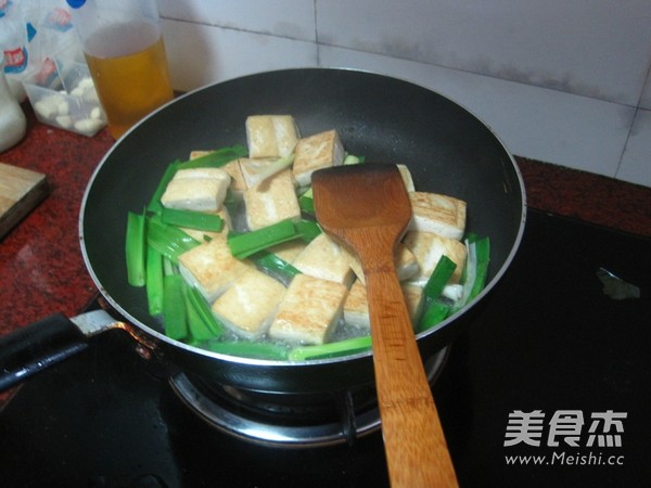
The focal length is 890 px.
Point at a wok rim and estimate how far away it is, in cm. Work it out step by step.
Pixel: (300, 363)
Endpoints: (85, 256), (524, 214)
Size in pixels = √((524 − 85)² + (256 − 214)²) = 441 px
Physical size ≈ 27.9 cm
Distance from the camera = focal length × physical size ÷ size in pixels = 890 × 27.9 ÷ 441 = 56.3 cm
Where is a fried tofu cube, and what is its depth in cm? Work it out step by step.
Pixel: (362, 304)
Endpoints: (344, 308), (422, 297)
Size in pixels = √((422 − 344)² + (308 − 297)²) = 79 px
Physical size ≈ 5.6 cm
Distance from the camera = focal length × physical size ÷ size in pixels = 890 × 5.6 ÷ 79 = 63.1 cm
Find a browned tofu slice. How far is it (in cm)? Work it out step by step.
Pixel: (308, 310)
Endpoints: (275, 339), (340, 283)
Size in pixels = √((340 − 275)² + (339 − 283)²) = 86 px
Physical size ≈ 6.0 cm
Distance from the camera = focal length × physical size ÷ size in pixels = 890 × 6.0 ÷ 86 = 62.1 cm
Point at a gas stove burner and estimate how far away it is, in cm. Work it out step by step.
Pixel: (290, 410)
Endpoints: (192, 410), (435, 380)
Size in pixels = √((435 − 192)² + (410 − 380)²) = 245 px
Physical size ≈ 17.4 cm
Distance from the camera = focal length × physical size ÷ size in pixels = 890 × 17.4 ÷ 245 = 63.2 cm
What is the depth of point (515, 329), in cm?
68.0
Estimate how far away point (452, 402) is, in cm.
64.1
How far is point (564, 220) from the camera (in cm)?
75.0
